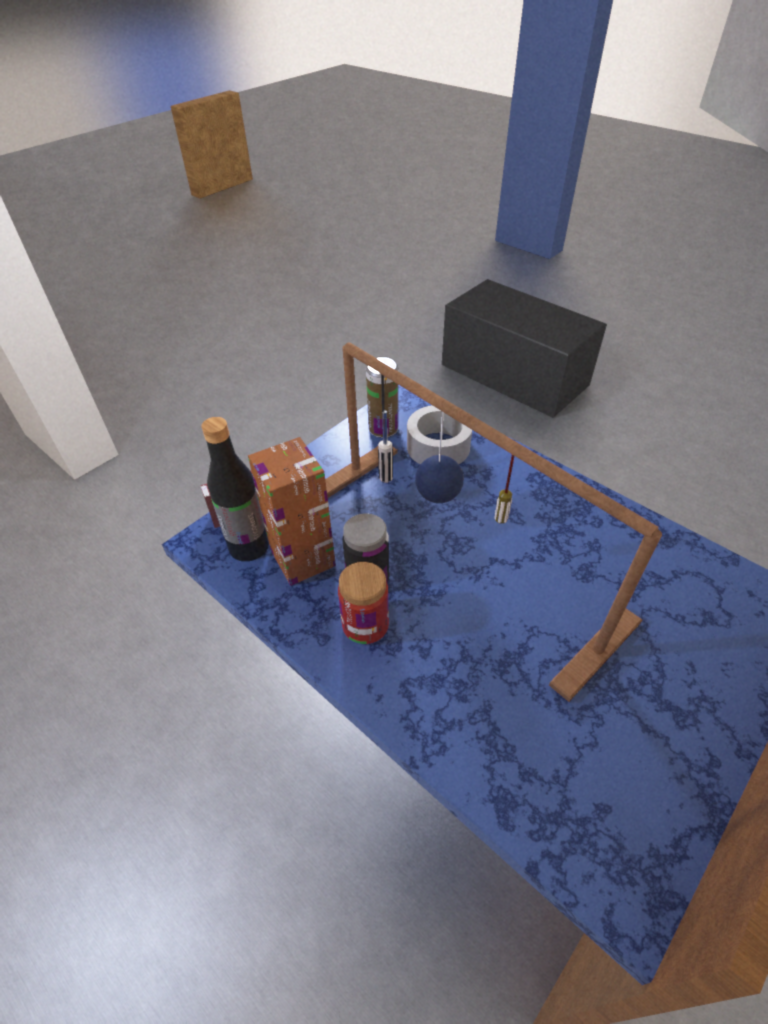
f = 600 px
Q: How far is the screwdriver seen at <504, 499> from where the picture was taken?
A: About 29.0 in
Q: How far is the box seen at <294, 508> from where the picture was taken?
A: About 29.5 in
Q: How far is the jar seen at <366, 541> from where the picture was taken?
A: About 30.0 in
